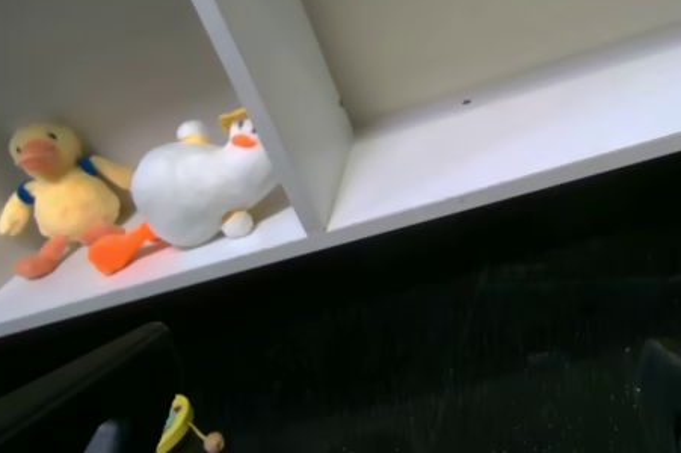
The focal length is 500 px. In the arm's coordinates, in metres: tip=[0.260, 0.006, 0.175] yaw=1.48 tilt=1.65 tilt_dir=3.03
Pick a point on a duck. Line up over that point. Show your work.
Duck: pixel (61, 189)
Spot straight below the gripper: below the image
Gap right in the image ≈ -0.343 m
Gap up in the image ≈ 0.265 m
Image right, in the arm's axes = (cos(yaw), sin(yaw)) = (cos(1.48), sin(1.48)) = (0.091, 0.996)
Image up, in the arm's axes = (-sin(yaw), cos(yaw)) = (-0.996, 0.091)
Move = gap right × image right + gap up × image up = -0.343 × (0.091, 0.996) + 0.265 × (-0.996, 0.091) = (-0.295, -0.318) m
Goal = tip + move = (0.260, 0.006) + (-0.295, -0.318) = (-0.035, -0.312) m
Distance to move = √((-0.295)² + (-0.318)²) = 0.434 m
Lined up before the move (within 0.02 m)? 0.434 ≥ 0.02, so no
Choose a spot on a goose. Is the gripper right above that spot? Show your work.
Goose: pixel (197, 189)
Spot straight below the gripper: below the image
Gap right in the image ≈ -0.178 m
Gap up in the image ≈ 0.198 m
Image right, in the arm's axes = (cos(yaw), sin(yaw)) = (cos(1.48), sin(1.48)) = (0.091, 0.996)
Image up, in the arm's axes = (-sin(yaw), cos(yaw)) = (-0.996, 0.091)
Move = gap right × image right + gap up × image up = -0.178 × (0.091, 0.996) + 0.198 × (-0.996, 0.091) = (-0.213, -0.159) m
Goal = tip + move = (0.260, 0.006) + (-0.213, -0.159) = (0.047, -0.153) m
Distance to move = √((-0.213)² + (-0.159)²) = 0.266 m
Lined up (within 0.02 m)? 0.266 ≥ 0.02, so no
